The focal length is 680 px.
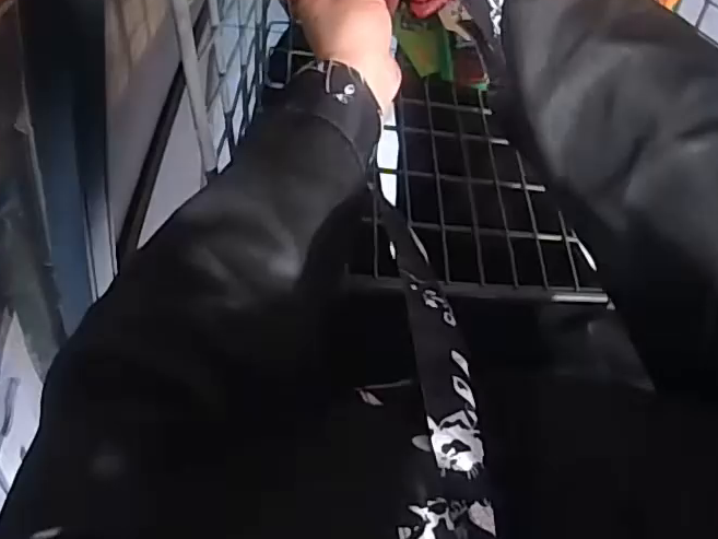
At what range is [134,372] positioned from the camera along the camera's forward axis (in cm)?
28.0

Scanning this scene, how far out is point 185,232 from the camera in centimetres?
32.4

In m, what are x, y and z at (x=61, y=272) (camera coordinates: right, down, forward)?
(-0.194, 0.005, 0.413)

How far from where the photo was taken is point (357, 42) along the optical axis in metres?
0.391

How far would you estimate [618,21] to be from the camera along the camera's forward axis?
0.287 meters

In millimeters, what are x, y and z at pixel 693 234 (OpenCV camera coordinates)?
(144, -12, 264)

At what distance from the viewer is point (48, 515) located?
9.00 inches

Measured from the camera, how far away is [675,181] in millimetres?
272

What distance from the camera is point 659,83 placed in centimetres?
27.5

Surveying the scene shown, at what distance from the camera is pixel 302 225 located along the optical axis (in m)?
0.335

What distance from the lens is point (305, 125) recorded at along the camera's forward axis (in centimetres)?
35.9
